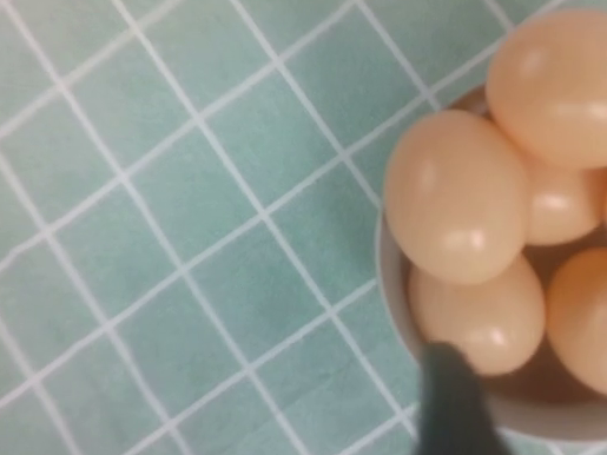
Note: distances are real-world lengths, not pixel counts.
What distance separates the spot at [364, 139] from the spot at [378, 340]?
0.082 m

What's the camera's distance to the spot at [330, 0]?
0.302 m

how far between the spot at [367, 453] and the spot at [118, 288]
0.123 m

Estimate depth: the spot at [364, 139].
0.292 m

From where this photo was taken, how far away is the spot at [118, 288]?
0.301 m

In the actual world, the spot at [398, 206] is how far from the spot at [330, 0]?
0.121 m

